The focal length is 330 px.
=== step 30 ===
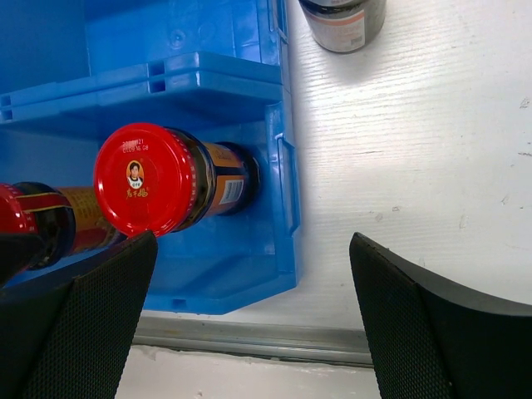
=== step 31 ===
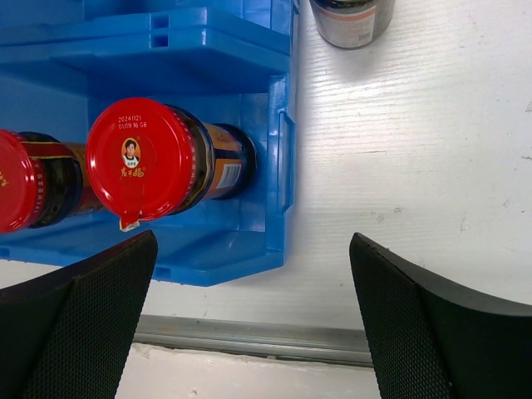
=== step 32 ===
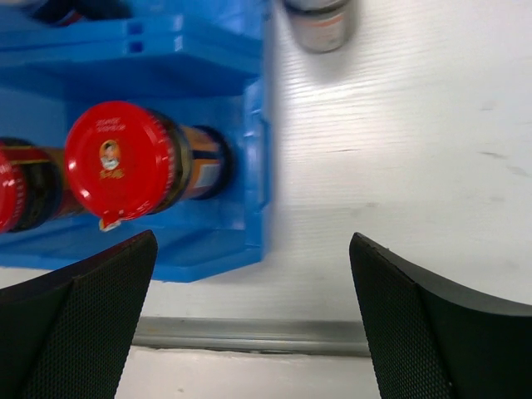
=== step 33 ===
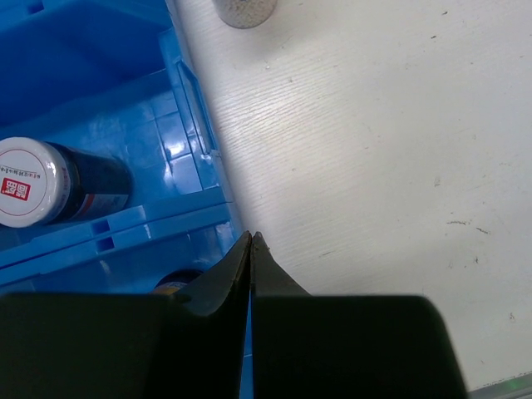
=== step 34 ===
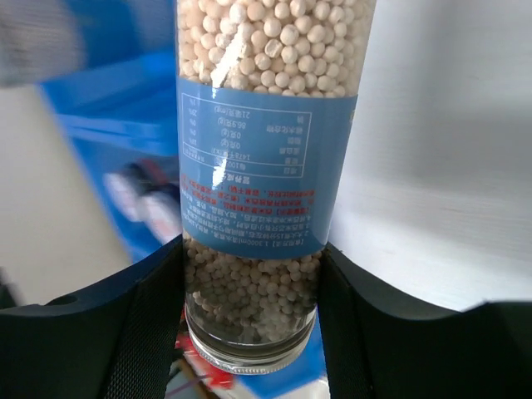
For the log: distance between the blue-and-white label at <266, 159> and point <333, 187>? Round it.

3 cm.

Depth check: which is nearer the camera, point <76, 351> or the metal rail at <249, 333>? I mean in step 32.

Point <76, 351>.

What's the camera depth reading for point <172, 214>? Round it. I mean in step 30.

17 cm.

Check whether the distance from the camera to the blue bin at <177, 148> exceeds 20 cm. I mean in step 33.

Yep.

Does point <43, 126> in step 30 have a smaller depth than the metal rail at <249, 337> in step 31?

Yep.

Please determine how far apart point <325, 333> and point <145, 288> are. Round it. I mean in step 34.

6 cm.

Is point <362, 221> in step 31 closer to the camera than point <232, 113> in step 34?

Nope.

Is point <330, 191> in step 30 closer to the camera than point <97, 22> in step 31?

Nope.

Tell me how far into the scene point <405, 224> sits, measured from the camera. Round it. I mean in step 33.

28 cm.

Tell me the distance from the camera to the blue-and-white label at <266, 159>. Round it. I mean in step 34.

9 cm.

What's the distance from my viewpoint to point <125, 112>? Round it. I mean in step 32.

17 cm.

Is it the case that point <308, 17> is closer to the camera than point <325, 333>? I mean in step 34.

Yep.

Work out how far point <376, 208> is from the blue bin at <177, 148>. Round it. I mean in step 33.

19 cm.

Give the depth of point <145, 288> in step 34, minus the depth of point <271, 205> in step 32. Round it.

-21 cm.

